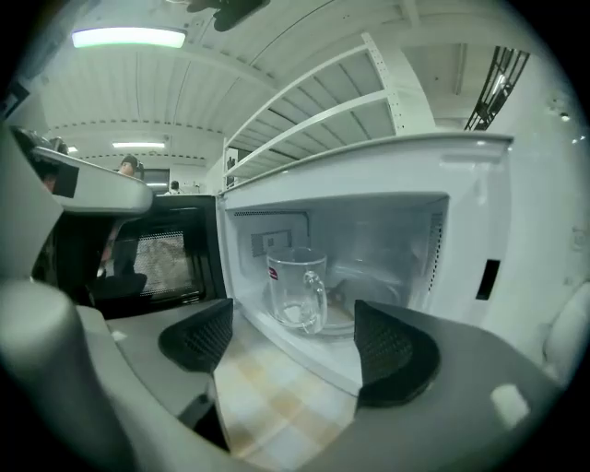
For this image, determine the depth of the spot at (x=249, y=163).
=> I'd say 130.2 cm.
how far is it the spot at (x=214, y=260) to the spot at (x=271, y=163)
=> Estimated: 140.3 cm.
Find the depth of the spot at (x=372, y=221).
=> Approximately 30.1 cm.
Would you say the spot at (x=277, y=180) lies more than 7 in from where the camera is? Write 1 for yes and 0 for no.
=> 0
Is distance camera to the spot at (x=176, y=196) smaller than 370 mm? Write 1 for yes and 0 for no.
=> 1
